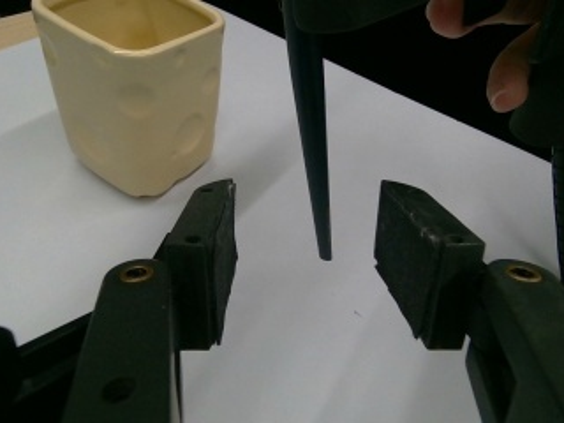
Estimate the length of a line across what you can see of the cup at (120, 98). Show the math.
Physical size ≈ 9.6 cm
Endpoints: (55, 98), (217, 98)
Apparent size = 217 - 55 = 162 px
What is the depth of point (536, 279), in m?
0.072
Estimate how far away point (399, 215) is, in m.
0.096
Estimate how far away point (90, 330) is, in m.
0.060
